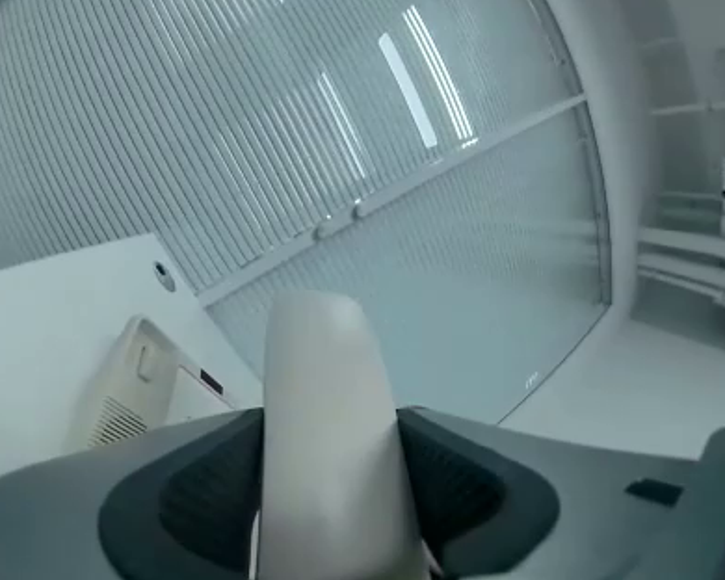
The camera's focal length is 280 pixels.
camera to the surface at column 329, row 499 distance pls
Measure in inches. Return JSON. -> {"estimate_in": 2.9}
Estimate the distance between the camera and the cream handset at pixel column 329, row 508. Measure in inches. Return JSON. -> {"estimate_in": 2.8}
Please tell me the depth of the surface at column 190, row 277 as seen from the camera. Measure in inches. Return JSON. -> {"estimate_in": 22.2}
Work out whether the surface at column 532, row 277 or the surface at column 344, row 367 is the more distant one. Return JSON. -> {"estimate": "surface at column 532, row 277"}
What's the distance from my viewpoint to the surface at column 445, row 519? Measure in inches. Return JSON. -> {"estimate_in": 2.7}
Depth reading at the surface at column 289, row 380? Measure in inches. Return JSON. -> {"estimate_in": 3.9}
